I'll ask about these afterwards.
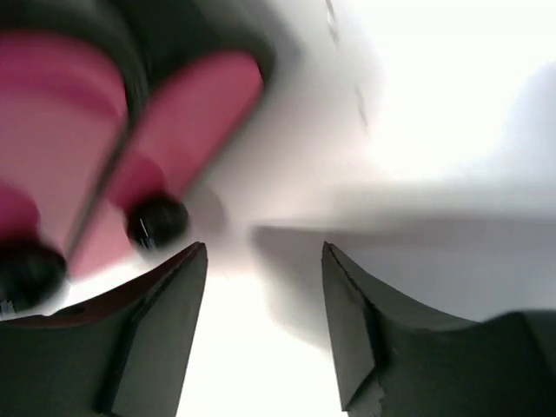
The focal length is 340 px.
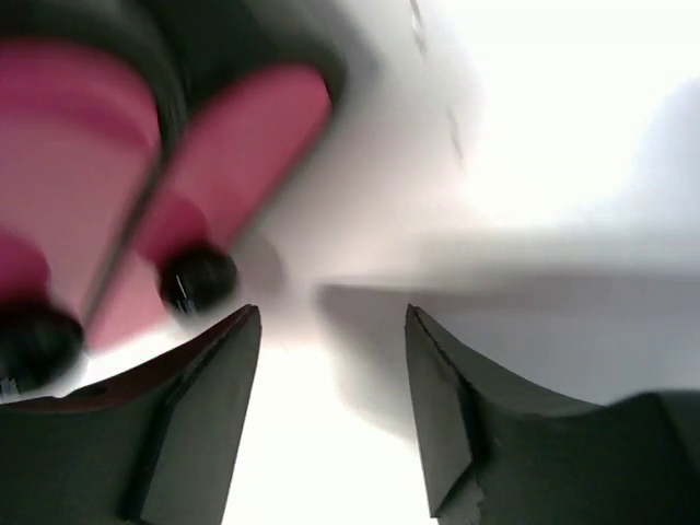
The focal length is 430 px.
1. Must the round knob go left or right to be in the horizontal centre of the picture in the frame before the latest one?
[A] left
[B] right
B
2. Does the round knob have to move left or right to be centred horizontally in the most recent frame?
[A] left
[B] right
B
